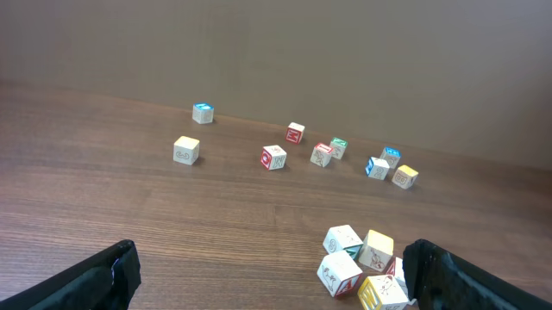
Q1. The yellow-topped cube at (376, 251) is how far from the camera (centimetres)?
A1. 31.7cm

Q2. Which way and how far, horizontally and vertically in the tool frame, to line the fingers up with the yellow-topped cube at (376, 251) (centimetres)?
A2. 11.3cm right, 16.5cm down

